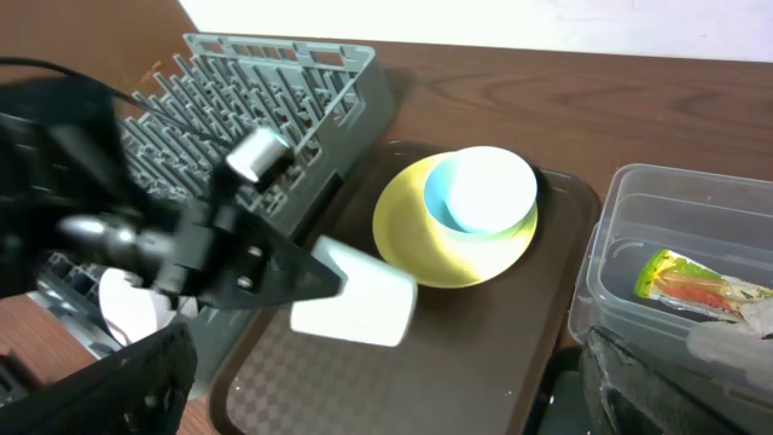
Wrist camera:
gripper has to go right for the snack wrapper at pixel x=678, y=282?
Yes.

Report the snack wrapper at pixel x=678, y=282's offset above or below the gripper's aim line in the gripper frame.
12.0 cm down.

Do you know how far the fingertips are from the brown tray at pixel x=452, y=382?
30.0 cm.

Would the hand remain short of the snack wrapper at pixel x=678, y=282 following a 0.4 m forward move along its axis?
No.

